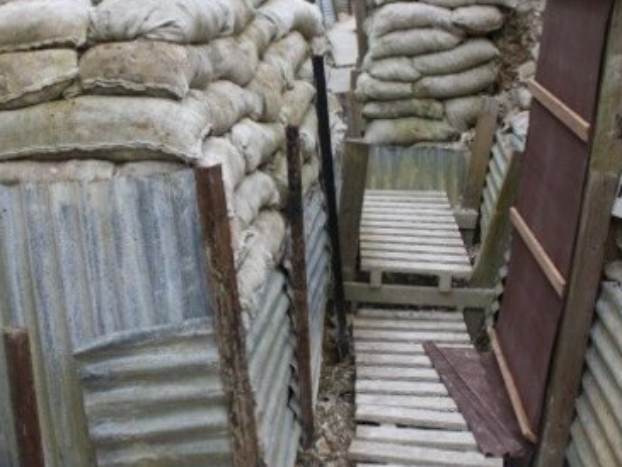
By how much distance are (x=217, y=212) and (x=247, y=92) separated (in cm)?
152

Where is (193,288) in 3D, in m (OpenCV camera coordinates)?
(-0.47, 0.22, 3.23)

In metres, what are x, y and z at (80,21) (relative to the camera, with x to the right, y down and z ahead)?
(-1.01, -0.93, 3.55)

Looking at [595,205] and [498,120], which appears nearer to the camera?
[595,205]

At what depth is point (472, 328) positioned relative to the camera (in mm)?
6835

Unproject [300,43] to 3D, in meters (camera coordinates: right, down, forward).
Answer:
(-0.08, -1.44, 6.29)

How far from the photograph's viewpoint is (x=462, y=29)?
30.2 ft

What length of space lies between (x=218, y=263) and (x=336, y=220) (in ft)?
9.57

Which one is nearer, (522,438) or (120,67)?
(120,67)

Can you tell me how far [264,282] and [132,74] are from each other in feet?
3.74

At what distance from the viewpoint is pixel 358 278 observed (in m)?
6.84

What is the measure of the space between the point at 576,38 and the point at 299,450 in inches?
107

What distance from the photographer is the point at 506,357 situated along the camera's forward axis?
5.37m

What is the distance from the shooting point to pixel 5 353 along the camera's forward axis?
3.30m

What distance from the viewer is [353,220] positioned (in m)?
6.48

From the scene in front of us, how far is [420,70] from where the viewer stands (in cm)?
940

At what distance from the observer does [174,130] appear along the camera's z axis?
10.8 ft

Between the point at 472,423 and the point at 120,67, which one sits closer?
the point at 120,67

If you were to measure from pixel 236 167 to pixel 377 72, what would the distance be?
609 centimetres

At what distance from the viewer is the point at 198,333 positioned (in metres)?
3.23

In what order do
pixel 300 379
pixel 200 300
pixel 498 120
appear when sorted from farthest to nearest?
1. pixel 498 120
2. pixel 300 379
3. pixel 200 300

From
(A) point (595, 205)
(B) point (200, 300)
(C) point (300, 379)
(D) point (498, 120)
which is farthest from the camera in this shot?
(D) point (498, 120)

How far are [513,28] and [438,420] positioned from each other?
5.61 metres
